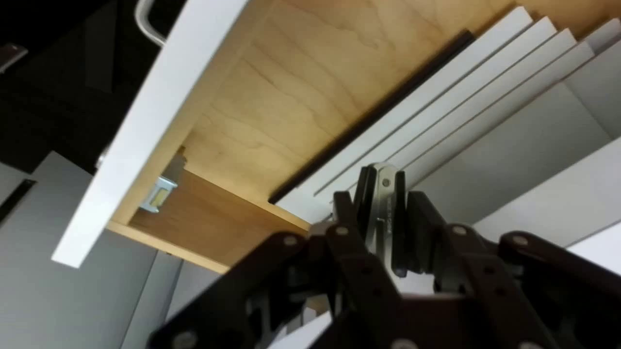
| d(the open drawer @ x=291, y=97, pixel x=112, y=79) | 936 millimetres |
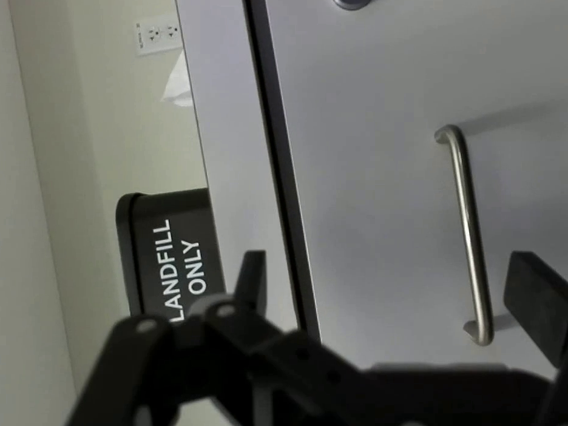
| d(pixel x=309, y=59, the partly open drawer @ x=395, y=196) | 88 millimetres |
